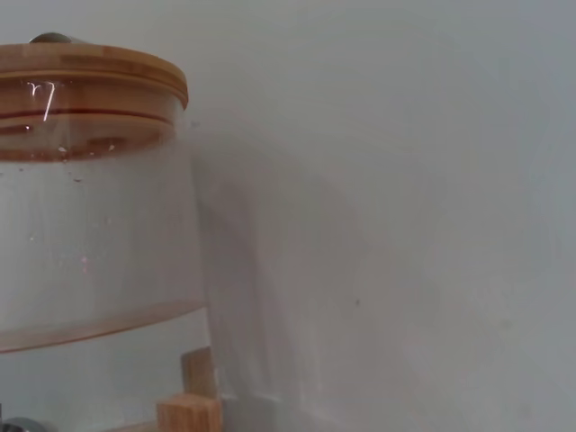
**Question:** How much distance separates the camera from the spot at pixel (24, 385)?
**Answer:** ~266 mm

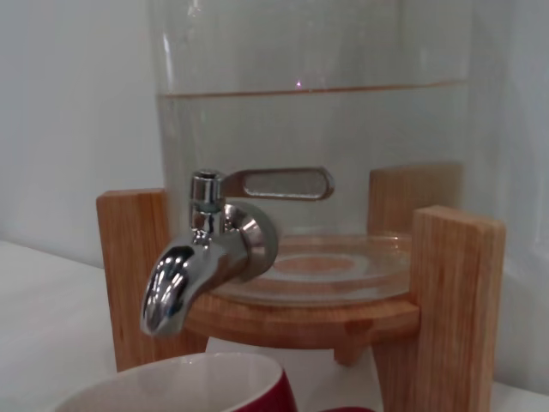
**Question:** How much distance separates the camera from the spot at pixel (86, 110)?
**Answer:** ~530 mm

